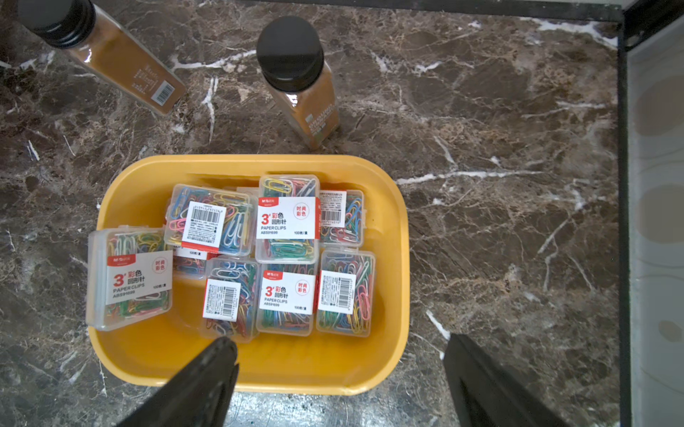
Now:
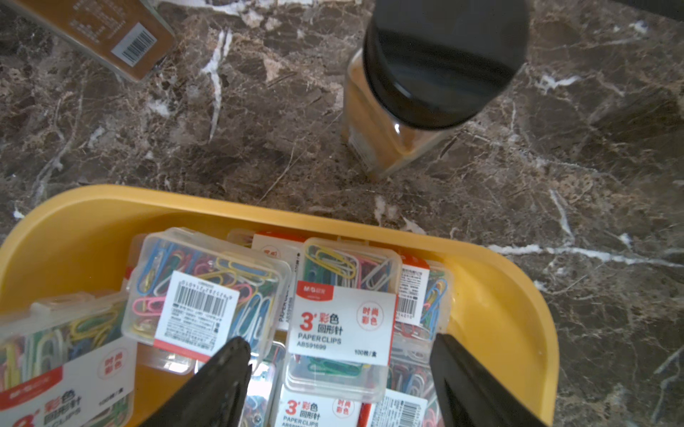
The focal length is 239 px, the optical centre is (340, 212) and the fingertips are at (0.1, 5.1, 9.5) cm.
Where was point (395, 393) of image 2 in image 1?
[334, 273]
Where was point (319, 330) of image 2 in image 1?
[273, 222]
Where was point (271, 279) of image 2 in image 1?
[246, 203]
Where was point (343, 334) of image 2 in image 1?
[287, 223]
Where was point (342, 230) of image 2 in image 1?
[282, 166]
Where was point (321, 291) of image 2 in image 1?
[271, 201]
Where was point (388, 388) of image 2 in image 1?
[330, 272]
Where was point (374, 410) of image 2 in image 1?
[322, 287]
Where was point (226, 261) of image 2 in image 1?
[219, 195]
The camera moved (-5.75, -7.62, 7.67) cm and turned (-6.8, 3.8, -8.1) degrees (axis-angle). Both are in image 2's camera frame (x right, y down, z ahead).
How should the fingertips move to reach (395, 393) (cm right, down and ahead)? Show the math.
In image 1: (334, 273)
Lens distortion: small
Corrected for the turn = (334, 273) rotated by (6.8, -3.8, 8.1) degrees = (312, 241)
Disparity in y = 241 − 393 = -152 px
Pixels from centre = 241 − 212 = 29 px
Depth = (focal length × move down − pixels from centre × move ahead) ÷ disparity = (239 × (-7.62) − 29 × 7.67) ÷ (-152) = (-1821.18 − 222.43) ÷ (-152) = -2043.61 ÷ (-152) = 13.4 cm
Right of the camera ≈ 3.1 cm
Down from the camera ≈ 9.5 cm
From the fingertips = (right, down, depth) − fingertips = (3.1, 9.5, 13.4) − (0.1, 5.1, 9.5) = (3.0, 4.4, 3.9) cm
Between the fingers? no
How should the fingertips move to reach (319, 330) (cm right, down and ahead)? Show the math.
In image 1: (273, 222)
Lens distortion: small
Corrected for the turn = (273, 222) rotated by (6.8, -3.8, 8.1) degrees = (257, 183)
Disparity in y = 183 − 330 = -147 px
Pixels from centre = 183 − 212 = -29 px
Depth = (focal length × move down − pixels from centre × move ahead) ÷ disparity = (239 × (-7.62) − (-29) × 7.67) ÷ (-147) = (-1821.18 − (-222.43)) ÷ (-147) = -1598.75 ÷ (-147) = 10.9 cm
Right of the camera ≈ -1.0 cm
Down from the camera ≈ 5.0 cm
From the fingertips = (right, down, depth) − fingertips = (-1.0, 5.0, 10.9) − (0.1, 5.1, 9.5) = (-1.1, -0.1, 1.4) cm
Between the fingers? maybe
